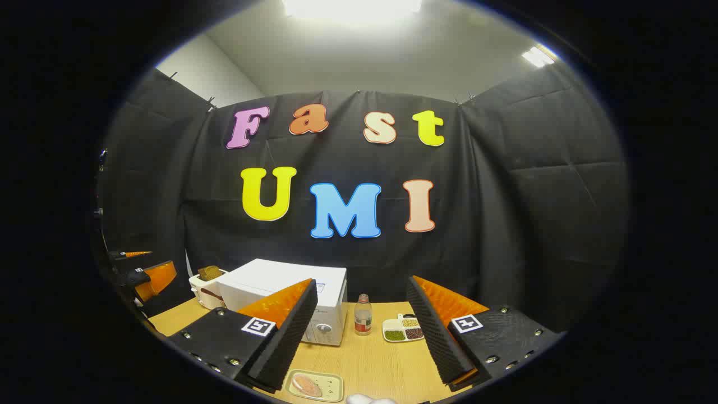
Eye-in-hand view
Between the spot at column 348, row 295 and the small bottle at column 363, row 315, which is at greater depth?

The spot at column 348, row 295.

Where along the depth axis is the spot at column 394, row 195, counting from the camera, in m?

0.869 m.

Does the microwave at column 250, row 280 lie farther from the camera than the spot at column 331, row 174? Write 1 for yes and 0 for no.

0

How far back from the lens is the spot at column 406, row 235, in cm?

85.3 cm.

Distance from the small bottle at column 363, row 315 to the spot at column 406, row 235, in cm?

49.6 cm.

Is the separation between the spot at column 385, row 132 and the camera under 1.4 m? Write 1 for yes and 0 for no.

1

